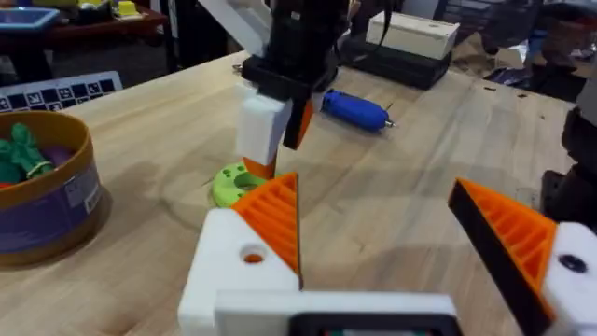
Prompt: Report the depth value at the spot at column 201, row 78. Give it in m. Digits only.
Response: 0.720

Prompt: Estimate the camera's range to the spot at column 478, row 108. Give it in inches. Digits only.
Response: 27.9

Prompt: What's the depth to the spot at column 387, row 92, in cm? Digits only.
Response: 73.9

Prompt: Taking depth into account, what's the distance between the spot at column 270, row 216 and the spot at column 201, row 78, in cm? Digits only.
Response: 62.5

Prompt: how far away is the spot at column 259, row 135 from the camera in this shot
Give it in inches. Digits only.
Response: 12.3

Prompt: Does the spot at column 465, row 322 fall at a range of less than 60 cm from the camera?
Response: Yes

